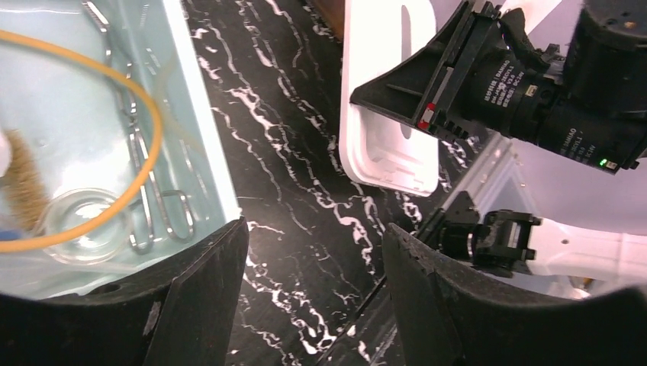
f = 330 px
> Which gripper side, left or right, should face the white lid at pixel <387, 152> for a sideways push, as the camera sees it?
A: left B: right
B: right
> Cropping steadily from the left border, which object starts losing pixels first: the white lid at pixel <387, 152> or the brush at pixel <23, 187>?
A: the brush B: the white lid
A: the brush
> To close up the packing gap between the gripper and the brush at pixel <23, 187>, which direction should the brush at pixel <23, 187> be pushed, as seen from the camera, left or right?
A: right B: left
A: right
